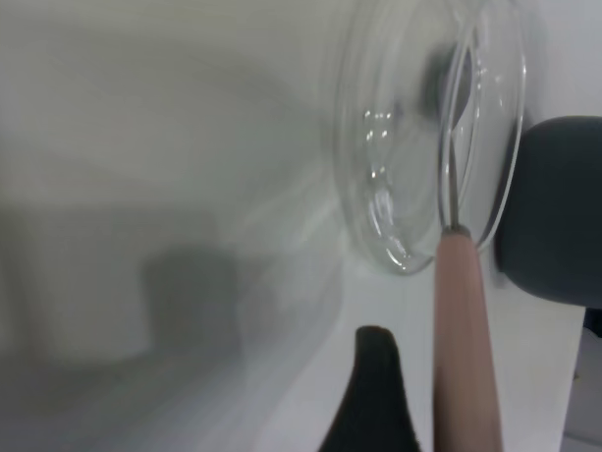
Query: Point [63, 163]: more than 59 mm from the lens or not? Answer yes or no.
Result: Yes.
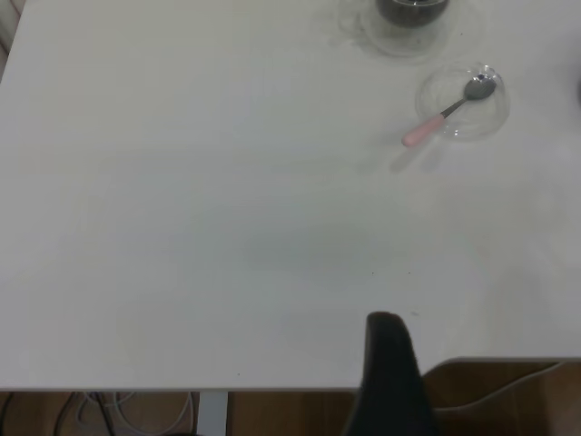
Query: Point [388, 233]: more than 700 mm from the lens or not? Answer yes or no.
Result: No.
